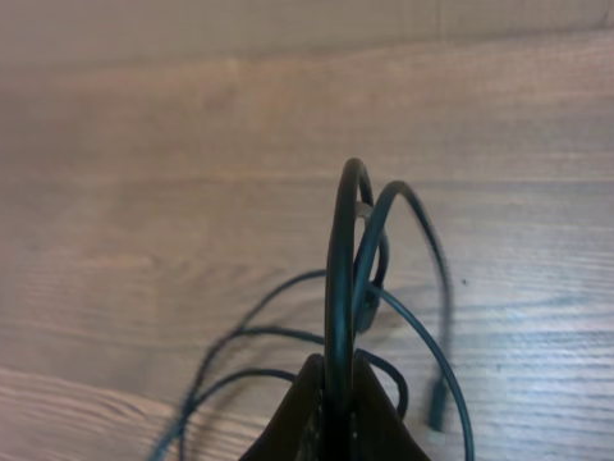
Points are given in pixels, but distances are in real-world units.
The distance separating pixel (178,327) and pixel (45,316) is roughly 0.154 m.
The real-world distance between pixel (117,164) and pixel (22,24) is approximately 0.238 m.
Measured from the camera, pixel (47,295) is 0.443 m away.
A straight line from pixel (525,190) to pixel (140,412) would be 0.368 m long.
